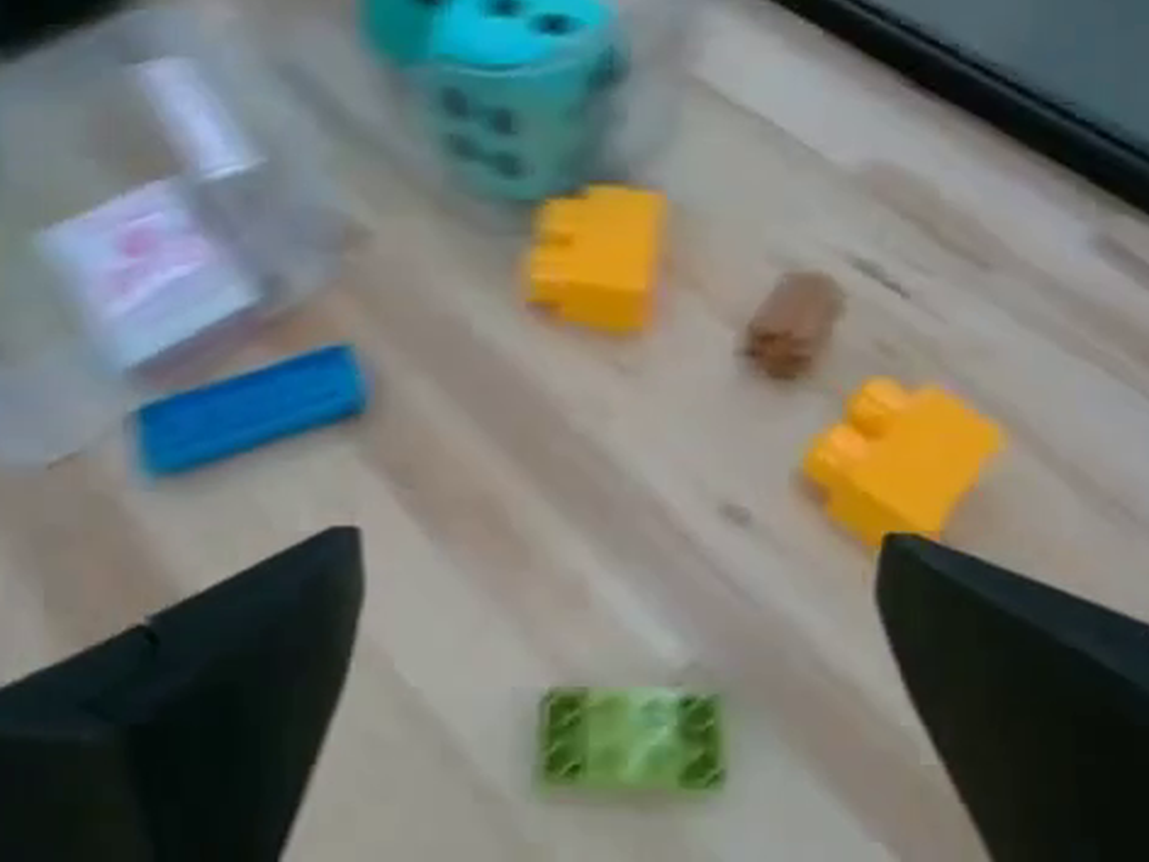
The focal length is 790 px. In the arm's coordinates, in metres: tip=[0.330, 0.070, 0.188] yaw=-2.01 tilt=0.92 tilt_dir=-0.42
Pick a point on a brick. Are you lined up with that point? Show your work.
Brick: at (629, 734)
Spot straight below the gripper: (588, 768)
Offset right in the picture: about 0.014 m
Offset up in the picture: about 0.011 m
Picture right, in the arm's axes = (cos(yaw), sin(yaw)) = (cos(-2.01), sin(-2.01)) = (-0.425, -0.905)
Picture up, in the arm's axes = (-sin(yaw), cos(yaw)) = (0.905, -0.425)
Move = offset right * picture right + offset up * picture up = 0.014 * (-0.425, -0.905) + 0.011 * (0.905, -0.425) = (0.004, -0.017) m
Goal = tip + move = (0.330, 0.070) + (0.004, -0.017) = (0.334, 0.053) m
Distance to move = sqrt(0.004^2 + (-0.017)^2) = 0.017 m
Lined up (within 0.02 m)? 0.017 < 0.02, so yes
